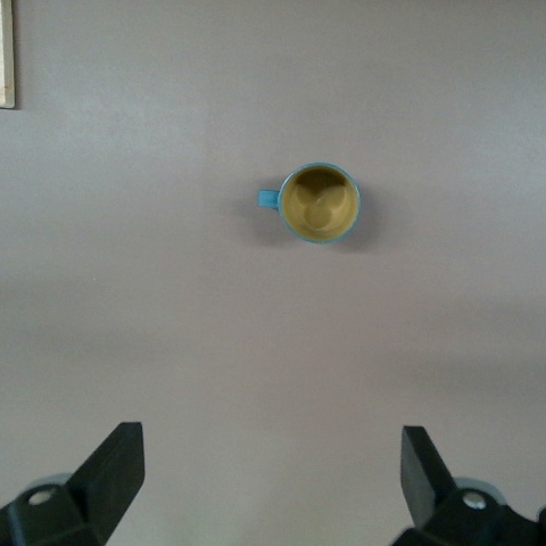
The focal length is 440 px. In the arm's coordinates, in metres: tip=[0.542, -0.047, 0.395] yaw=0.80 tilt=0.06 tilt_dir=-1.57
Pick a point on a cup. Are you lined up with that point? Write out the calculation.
Cup: at (316, 201)
Going straight down, the gripper lands at: (307, 272)
Error right in the image ≈ 0.011 m
Error up in the image ≈ 0.088 m
Image right, in the arm's axes = (cos(yaw), sin(yaw)) = (cos(0.80), sin(0.80)) = (0.697, 0.717)
Image up, in the arm's axes = (-sin(yaw), cos(yaw)) = (-0.717, 0.697)
Move = error right × image right + error up × image up = 0.011 × (0.697, 0.717) + 0.088 × (-0.717, 0.697) = (-0.055, 0.069) m
Goal = tip + move = (0.542, -0.047) + (-0.055, 0.069) = (0.487, 0.022) m
Length of the move = √((-0.055)² + 0.069²) = 0.088 m
Lined up (within 0.02 m)? 0.088 ≥ 0.02, so no
